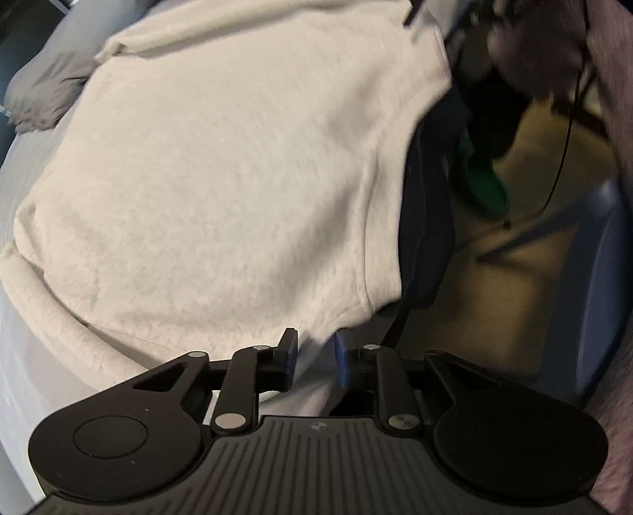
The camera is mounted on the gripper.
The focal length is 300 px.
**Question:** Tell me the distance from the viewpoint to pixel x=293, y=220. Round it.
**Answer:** ~7 inches

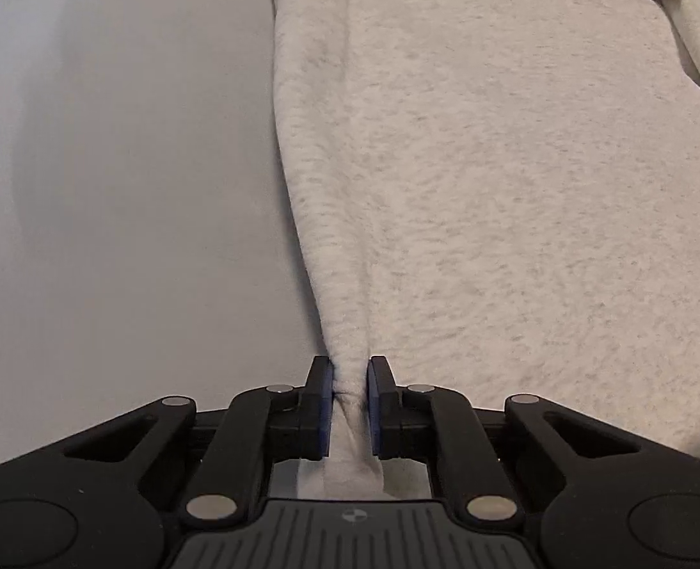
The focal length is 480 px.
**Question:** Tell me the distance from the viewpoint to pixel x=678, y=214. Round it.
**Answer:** ~10 inches

